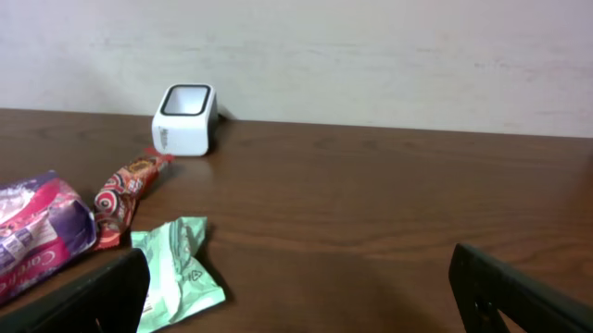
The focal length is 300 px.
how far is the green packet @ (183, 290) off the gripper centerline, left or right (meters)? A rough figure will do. 0.09 to the left
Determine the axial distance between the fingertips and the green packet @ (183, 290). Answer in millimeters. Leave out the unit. 102
